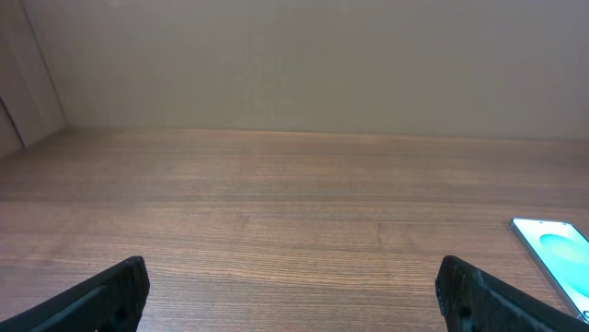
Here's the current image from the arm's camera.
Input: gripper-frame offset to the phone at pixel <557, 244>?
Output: 299 millimeters to the right, then 155 millimeters down, then 193 millimeters forward
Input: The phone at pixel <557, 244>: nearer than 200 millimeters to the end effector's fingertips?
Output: Nope
